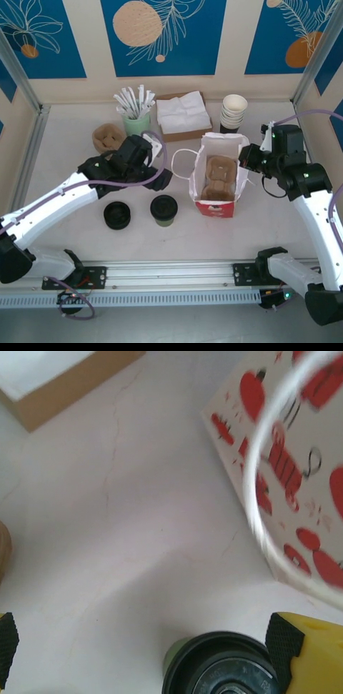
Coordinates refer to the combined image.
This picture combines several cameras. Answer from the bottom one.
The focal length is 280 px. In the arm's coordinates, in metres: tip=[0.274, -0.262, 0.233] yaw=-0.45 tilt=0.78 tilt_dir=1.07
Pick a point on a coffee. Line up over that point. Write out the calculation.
Coffee: pixel (221, 668)
Going straight down, the gripper lands at: (129, 622)
Gap right in the image: about 0.056 m
Gap up in the image: about -0.028 m
Image right, in the arm's axes = (cos(yaw), sin(yaw)) = (cos(-0.45), sin(-0.45)) = (0.900, -0.435)
Image up, in the arm's axes = (-sin(yaw), cos(yaw)) = (0.435, 0.900)
Move = gap right * image right + gap up * image up = 0.056 * (0.900, -0.435) + (-0.028) * (0.435, 0.900) = (0.038, -0.050) m
Goal = tip + move = (0.274, -0.262) + (0.038, -0.050) = (0.312, -0.312) m
Length of the move = sqrt(0.038^2 + (-0.050)^2) = 0.063 m
Lined up already (within 0.02 m)? 0.063 >= 0.02, so no
